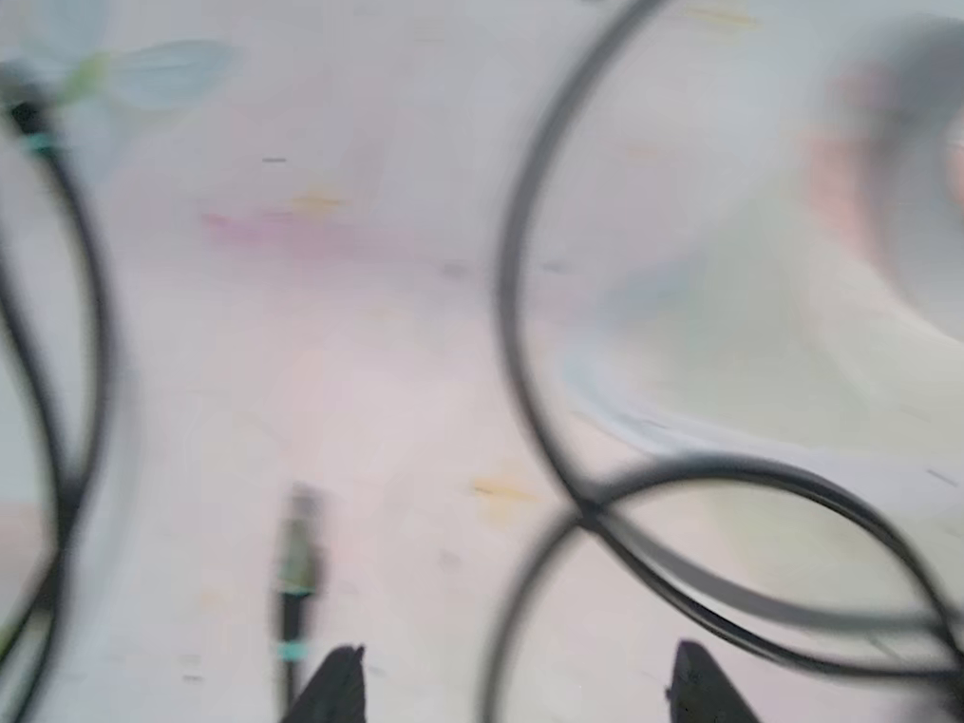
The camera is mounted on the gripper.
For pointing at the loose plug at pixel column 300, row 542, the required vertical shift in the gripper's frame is down.
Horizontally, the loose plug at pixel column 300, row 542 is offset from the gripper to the left.
